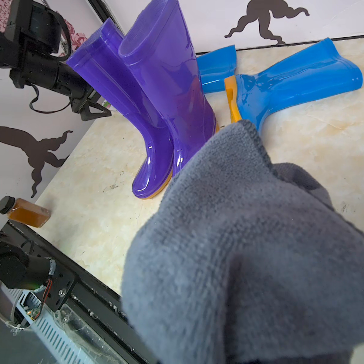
Estimate the camera's range to the spot at pixel (103,349).
Answer: 391 mm.
Depth check: is the spot at pixel (347,119) in front of the little amber bottle at (25,212) from the camera's point of view? Yes or no?
Answer: Yes.
Is the distance from the camera to the spot at pixel (361,103) smaller than the distance from the camera to the spot at pixel (112,213)? Yes or no?
Answer: Yes.
what depth is the spot at pixel (147,123) at
Answer: 454 mm.
Any idea how far the spot at pixel (56,170) is from the little amber bottle at (25,212)?
Answer: 244 mm.
From where the camera stands, is the spot at pixel (13,310) or the spot at pixel (56,170) closer?
Answer: The spot at pixel (13,310).
Let me check the distance from the spot at pixel (13,310) to the spot at pixel (361,103).
Answer: 880 mm.
